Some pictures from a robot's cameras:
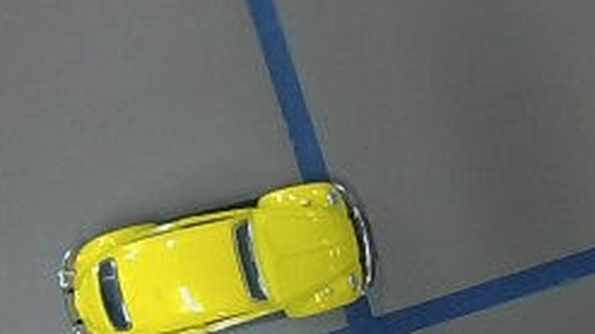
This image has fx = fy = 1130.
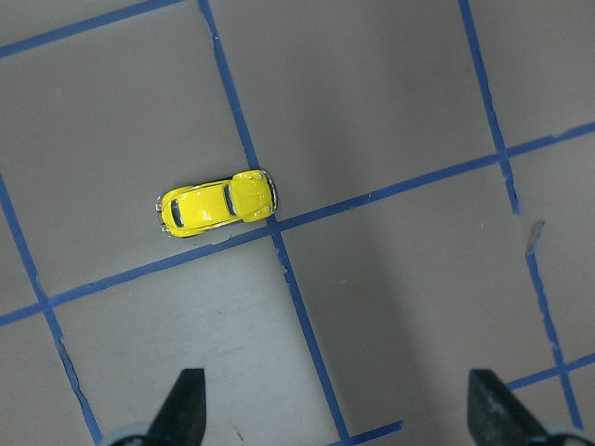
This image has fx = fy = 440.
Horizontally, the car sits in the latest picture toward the left.
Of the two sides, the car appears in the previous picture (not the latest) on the left.
